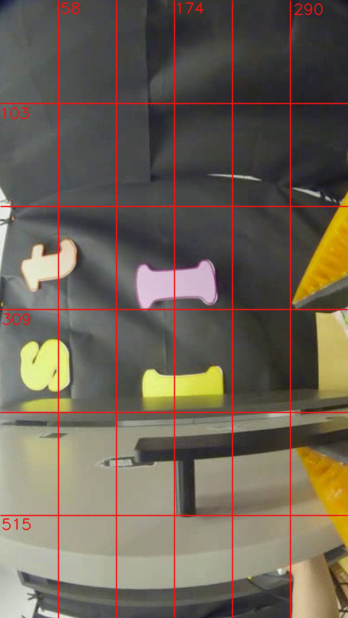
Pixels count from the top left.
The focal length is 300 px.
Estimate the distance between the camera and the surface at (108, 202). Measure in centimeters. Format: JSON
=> {"result_cm": 100.4}
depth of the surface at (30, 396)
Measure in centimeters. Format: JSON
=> {"result_cm": 92.9}
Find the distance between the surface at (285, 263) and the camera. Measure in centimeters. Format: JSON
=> {"result_cm": 95.5}
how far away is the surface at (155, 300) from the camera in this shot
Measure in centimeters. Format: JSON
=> {"result_cm": 94.6}
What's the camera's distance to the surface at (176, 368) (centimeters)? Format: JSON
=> {"result_cm": 91.6}
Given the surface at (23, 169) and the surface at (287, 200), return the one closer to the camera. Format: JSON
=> {"result": "surface at (23, 169)"}
